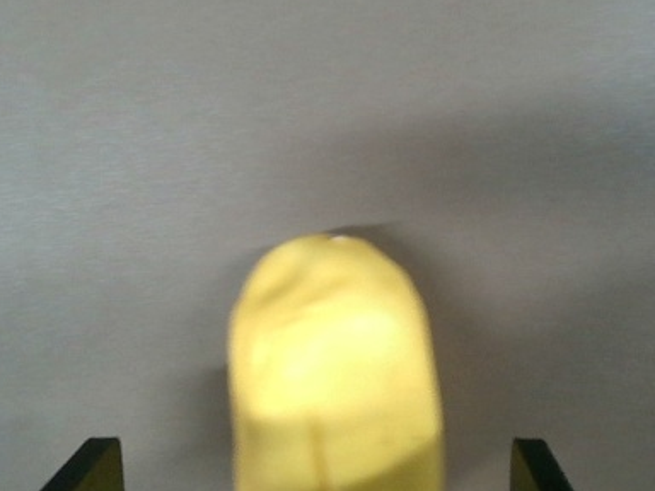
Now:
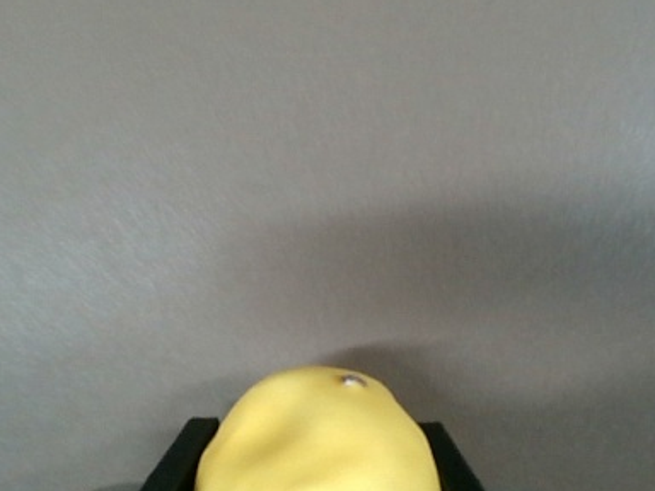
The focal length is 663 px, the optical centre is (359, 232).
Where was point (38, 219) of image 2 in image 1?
[91, 82]
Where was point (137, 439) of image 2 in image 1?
[193, 272]
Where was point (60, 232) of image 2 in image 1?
[112, 93]
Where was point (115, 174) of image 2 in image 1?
[156, 38]
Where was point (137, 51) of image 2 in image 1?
out of view
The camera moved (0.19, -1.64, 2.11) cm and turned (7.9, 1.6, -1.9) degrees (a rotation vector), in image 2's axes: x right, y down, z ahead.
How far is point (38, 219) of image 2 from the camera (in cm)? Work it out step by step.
In image 1: (91, 82)
Lens distortion: small
Corrected for the turn = (91, 82) rotated by (-7.9, -1.6, 1.9) degrees = (79, 166)
Shift in y = 166 - 219 = -53 px
Pixels from centre = 166 - 232 = -66 px
Depth = (focal length * move down - pixels from centre * move ahead) / shift = (663 * (-1.64) - (-66) * 2.11) / (-53) = (-1087.32 - (-139.26)) / (-53) = -948.06 / (-53) = 17.9 cm
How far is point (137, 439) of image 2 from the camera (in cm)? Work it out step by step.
In image 1: (193, 272)
Lens distortion: small
Corrected for the turn = (193, 272) rotated by (-7.9, -1.6, 1.9) degrees = (167, 360)
Shift in y = 360 - 439 = -79 px
Pixels from centre = 360 - 232 = 128 px
Depth = (focal length * move down - pixels from centre * move ahead) / shift = (663 * (-1.64) - 128 * 2.11) / (-79) = (-1087.32 - 270.08) / (-79) = -1357.4 / (-79) = 17.2 cm
